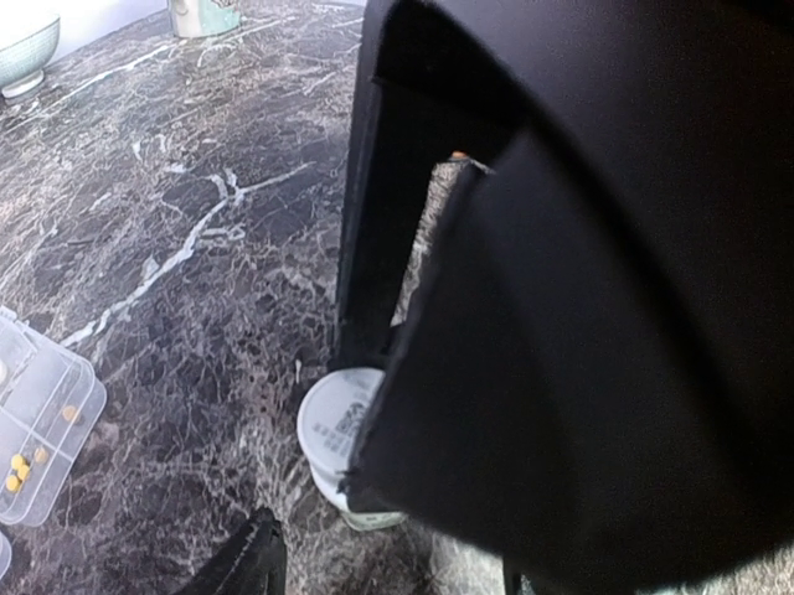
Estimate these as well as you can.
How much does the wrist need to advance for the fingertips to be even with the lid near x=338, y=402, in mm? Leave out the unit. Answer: 7
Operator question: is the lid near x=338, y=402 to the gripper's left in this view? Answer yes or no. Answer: yes
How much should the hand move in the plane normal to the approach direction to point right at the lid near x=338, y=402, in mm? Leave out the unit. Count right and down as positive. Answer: [-12, -33]
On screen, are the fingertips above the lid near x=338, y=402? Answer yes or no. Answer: no
